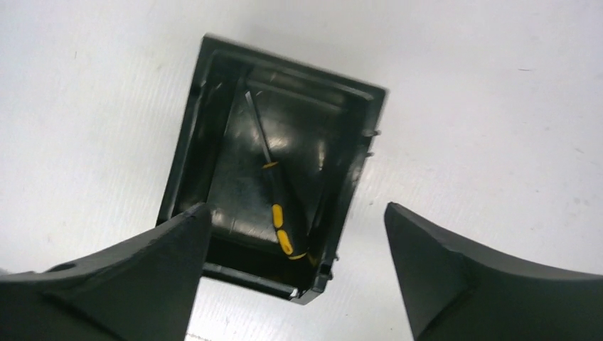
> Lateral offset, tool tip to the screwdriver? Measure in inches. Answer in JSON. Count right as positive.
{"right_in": -0.3}
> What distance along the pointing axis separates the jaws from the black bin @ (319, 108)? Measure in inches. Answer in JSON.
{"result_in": 5.1}
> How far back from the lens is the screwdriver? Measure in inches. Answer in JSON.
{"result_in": 10.0}
